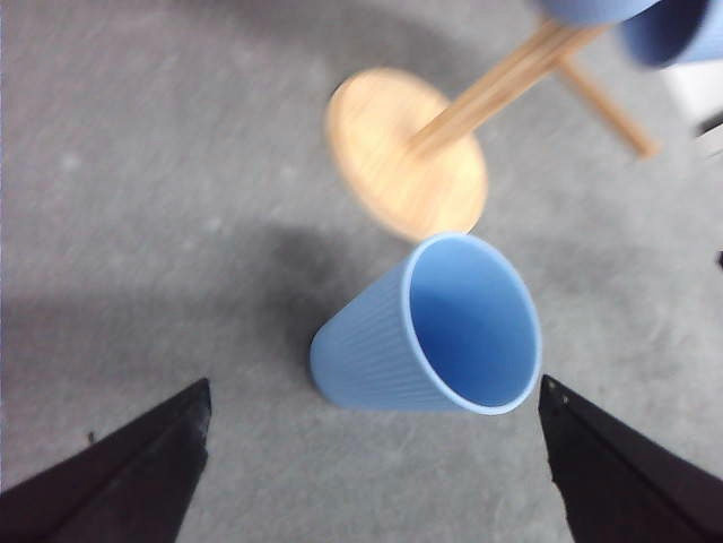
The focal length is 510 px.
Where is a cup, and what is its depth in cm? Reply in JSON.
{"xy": [441, 336], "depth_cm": 29.8}
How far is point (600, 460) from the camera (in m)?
0.096
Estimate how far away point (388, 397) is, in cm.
24.2
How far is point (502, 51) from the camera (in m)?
0.570
